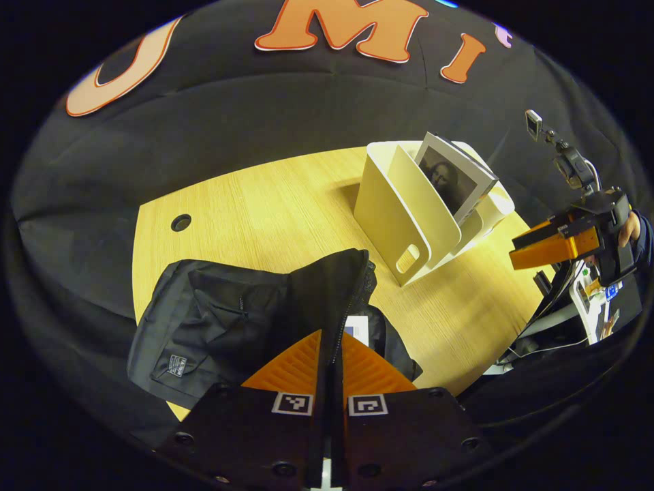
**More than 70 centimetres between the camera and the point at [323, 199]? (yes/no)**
No.

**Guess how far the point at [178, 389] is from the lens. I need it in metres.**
0.209

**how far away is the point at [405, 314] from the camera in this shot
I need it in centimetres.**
39.5

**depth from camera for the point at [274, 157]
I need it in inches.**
23.2

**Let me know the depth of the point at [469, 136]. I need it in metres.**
0.748

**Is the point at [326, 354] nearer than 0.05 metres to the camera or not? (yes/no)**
No.

